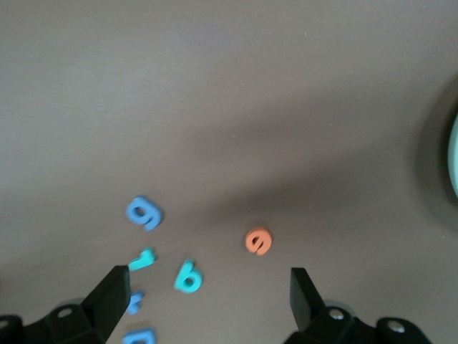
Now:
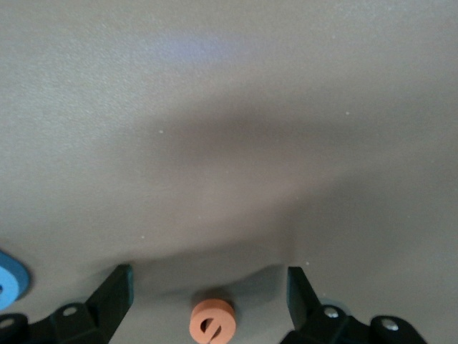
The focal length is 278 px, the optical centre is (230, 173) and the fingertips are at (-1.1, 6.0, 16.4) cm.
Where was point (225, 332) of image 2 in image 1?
[265, 245]
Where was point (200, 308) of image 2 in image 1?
[252, 231]
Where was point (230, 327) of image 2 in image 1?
[268, 242]
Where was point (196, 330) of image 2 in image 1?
[249, 243]
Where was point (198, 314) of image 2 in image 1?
[251, 234]
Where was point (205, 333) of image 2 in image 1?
[255, 245]
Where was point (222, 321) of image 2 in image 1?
[264, 238]
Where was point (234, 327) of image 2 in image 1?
[270, 242]
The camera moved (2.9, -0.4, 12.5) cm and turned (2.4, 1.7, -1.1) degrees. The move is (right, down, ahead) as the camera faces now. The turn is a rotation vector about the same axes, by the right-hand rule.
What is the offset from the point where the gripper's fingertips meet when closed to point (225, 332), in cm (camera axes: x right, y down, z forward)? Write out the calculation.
Match in image 1: (265, 245)
Lens distortion: small
Without the rotation = (265, 245) rotated by (-2.4, -1.7, 1.1) degrees = (256, 258)
Disparity in y = 258 - 332 = -74 px
Pixels from centre = 258 - 173 = 85 px
Depth = (focal length * move down - pixels from centre * move ahead) / disparity = (278 * (-0.4) - 85 * 12.5) / (-74) = (-111.2 - 1062.5) / (-74) = -1173.7 / (-74) = 15.9 cm
Right of the camera: about -0.3 cm
Down from the camera: about 9.3 cm
Offset = (right, down, depth) - fingertips = (-0.3, 9.3, 15.9) - (-1.1, 6.0, 16.4) = (0.8, 3.3, -0.5) cm
Between the fingers? no
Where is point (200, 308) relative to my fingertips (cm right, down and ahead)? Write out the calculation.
Match in image 1: (252, 231)
Lens distortion: small
Without the rotation = (252, 231) rotated by (-2.4, -1.7, 1.1) degrees = (243, 243)
Disparity in y = 243 - 308 = -65 px
Pixels from centre = 243 - 173 = 70 px
Depth = (focal length * move down - pixels from centre * move ahead) / disparity = (278 * (-0.4) - 70 * 12.5) / (-65) = (-111.2 - 875) / (-65) = -986.2 / (-65) = 15.2 cm
Right of the camera = (x - centre x) * depth / focal length = (200 - 230) * 15.2 / 278 = -1.6 cm
Down from the camera = (y - centre y) * depth / focal length = (308 - 173) * 15.2 / 278 = 7.4 cm
Offset = (right, down, depth) - fingertips = (-1.6, 7.4, 15.2) - (-1.1, 6.0, 16.4) = (-0.5, 1.4, -1.2) cm
Between the fingers? maybe
